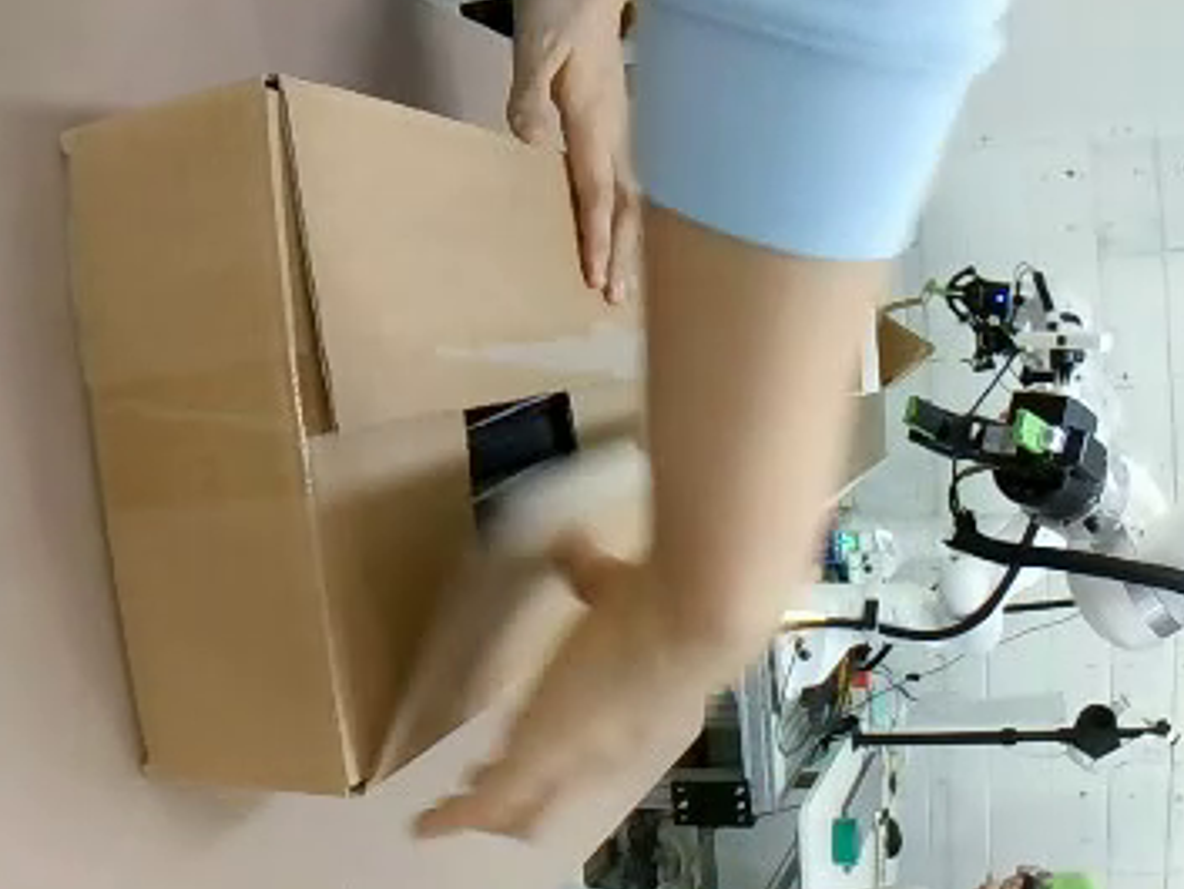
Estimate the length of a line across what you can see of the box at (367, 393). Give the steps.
Actual span ≈ 21.2 cm
Opposite edges: (323, 89), (408, 670)
Apparent span = √((408 - 323)² + (670 - 89)²) = 587 px
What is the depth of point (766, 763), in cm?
208.3
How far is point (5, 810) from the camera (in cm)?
38.5
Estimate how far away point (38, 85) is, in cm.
39.9
